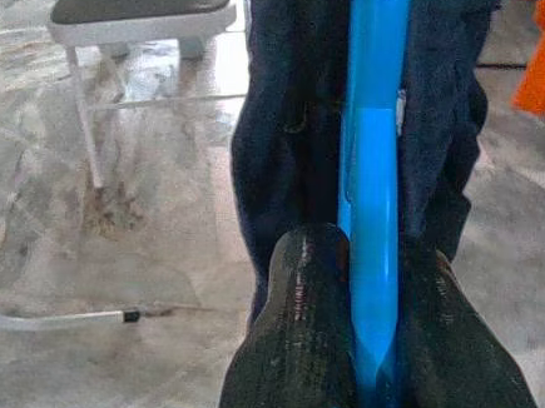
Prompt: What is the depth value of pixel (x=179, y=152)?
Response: 132.1 centimeters or so.

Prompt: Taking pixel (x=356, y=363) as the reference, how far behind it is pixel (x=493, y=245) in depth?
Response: It's 96.5 centimeters deeper.

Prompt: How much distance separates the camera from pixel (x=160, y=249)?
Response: 109.7 centimeters, roughly.

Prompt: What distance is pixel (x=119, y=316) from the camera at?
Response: Pixel (x=119, y=316) sits about 96.4 centimeters away.

